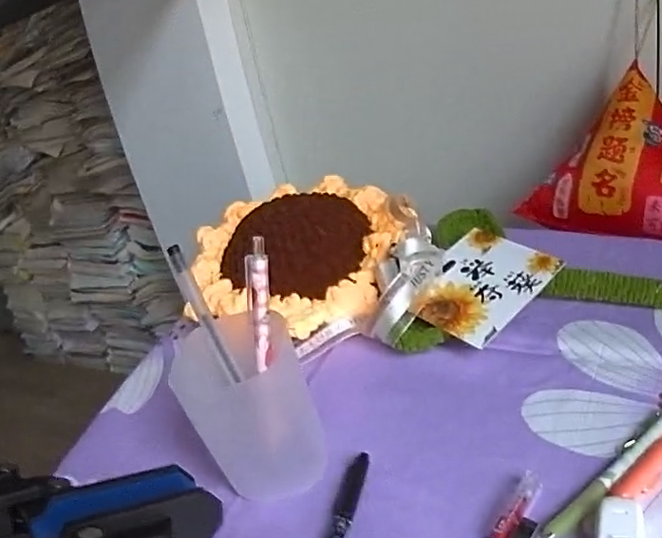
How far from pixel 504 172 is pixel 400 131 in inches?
5.86

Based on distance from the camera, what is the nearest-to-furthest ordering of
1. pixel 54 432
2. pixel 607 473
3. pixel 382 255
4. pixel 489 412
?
pixel 607 473
pixel 489 412
pixel 382 255
pixel 54 432

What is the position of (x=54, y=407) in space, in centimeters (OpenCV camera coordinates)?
(-78.1, 32.2, 146.6)

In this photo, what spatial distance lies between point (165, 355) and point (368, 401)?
0.218 m

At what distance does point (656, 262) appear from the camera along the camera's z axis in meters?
0.443

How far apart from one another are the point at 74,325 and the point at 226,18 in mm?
1039

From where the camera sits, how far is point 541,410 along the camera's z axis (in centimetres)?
34.4

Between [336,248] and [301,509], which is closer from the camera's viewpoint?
[301,509]

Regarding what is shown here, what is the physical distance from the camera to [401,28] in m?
0.693

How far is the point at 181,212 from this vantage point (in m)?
0.944

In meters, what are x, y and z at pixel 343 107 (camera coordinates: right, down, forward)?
(0.008, -0.222, 0.790)

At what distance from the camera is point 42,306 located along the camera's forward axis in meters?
1.551

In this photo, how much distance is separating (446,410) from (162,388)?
247mm

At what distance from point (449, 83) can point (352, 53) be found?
0.134 meters

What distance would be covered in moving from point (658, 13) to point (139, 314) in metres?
1.164

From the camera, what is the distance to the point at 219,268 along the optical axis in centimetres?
51.5

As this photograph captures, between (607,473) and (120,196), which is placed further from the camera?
(120,196)

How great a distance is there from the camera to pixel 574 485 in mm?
289

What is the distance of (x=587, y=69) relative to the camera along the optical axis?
2.008ft

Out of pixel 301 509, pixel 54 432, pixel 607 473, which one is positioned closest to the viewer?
pixel 607 473

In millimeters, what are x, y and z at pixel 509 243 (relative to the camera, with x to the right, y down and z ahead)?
(142, -23, 457)

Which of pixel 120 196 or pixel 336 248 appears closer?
pixel 336 248

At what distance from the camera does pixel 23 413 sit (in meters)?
1.495
